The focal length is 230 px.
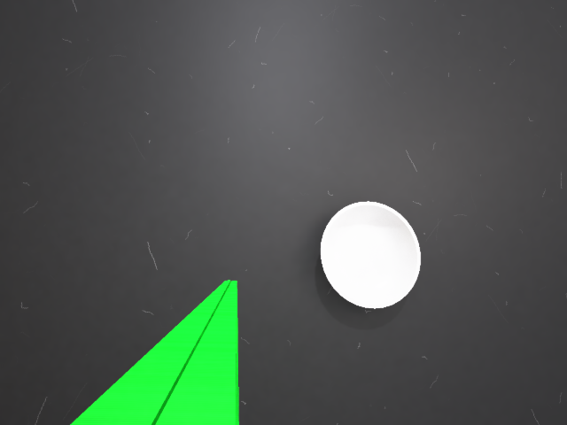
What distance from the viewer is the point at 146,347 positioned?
0.18 m

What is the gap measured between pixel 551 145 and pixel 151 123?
1.426 ft

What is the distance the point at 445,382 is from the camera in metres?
0.20

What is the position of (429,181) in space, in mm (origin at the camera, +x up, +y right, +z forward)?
(32, 151, 236)

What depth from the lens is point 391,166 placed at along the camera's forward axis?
0.23 metres

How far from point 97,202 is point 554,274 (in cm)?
44.4

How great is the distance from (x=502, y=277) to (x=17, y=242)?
1.423ft

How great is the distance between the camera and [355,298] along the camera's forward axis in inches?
7.43

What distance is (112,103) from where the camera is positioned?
21.1cm

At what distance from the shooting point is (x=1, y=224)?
182 mm

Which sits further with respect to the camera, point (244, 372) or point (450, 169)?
point (450, 169)

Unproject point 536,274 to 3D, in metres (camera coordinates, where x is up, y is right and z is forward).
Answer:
(-0.063, 0.257, 0.231)

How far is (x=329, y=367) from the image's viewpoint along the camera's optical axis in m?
0.19

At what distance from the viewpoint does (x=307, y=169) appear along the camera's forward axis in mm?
222

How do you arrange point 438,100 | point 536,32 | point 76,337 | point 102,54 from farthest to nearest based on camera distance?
point 536,32
point 438,100
point 102,54
point 76,337

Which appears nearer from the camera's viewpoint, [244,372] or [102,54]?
[244,372]

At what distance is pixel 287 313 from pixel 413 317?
0.12 m
